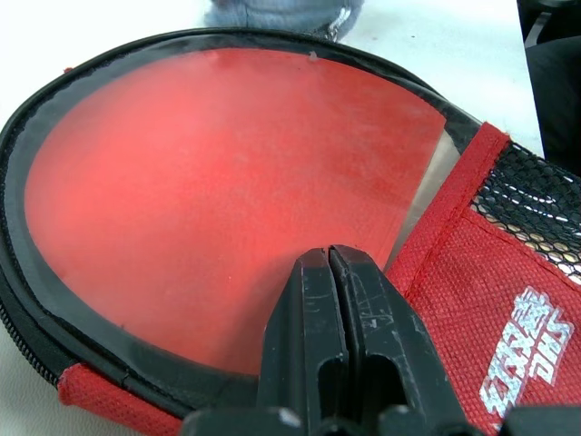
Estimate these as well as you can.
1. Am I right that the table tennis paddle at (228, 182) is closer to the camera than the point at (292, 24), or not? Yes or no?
Yes.
